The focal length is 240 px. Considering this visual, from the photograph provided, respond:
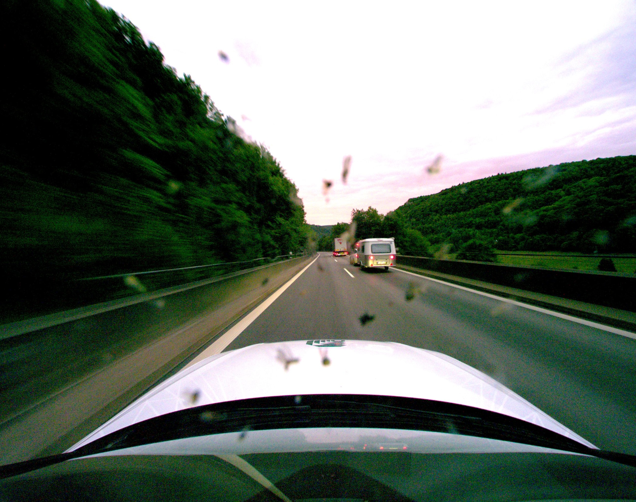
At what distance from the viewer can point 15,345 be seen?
6.90 feet

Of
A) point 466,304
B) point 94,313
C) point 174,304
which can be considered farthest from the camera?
point 466,304

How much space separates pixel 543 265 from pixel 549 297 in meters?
1.44

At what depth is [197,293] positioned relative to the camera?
5.15 metres

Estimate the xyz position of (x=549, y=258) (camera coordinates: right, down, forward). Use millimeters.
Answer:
(6385, 243, 6682)

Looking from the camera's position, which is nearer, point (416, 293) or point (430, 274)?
point (416, 293)

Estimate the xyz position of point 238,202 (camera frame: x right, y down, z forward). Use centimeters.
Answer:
(-1269, -712, 3601)

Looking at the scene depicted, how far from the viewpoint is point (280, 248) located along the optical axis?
34.3 metres

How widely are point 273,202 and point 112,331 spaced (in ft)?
163

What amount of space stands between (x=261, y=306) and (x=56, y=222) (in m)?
5.33

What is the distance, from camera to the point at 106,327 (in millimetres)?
2986

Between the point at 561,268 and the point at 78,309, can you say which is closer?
the point at 78,309

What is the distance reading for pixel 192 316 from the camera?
492 centimetres

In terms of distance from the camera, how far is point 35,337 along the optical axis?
226 centimetres

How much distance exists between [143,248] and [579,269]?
13.3 metres

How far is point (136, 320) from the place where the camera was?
11.3 feet

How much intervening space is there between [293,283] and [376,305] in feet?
18.3

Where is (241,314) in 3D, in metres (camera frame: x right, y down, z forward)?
(-1.96, 1.54, 5.74)

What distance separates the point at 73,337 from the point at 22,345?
448mm

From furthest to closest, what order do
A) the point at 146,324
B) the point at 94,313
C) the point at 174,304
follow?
the point at 174,304, the point at 146,324, the point at 94,313

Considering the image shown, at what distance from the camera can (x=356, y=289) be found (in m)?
8.96

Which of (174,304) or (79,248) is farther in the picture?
(79,248)

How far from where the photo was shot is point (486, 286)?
818 cm
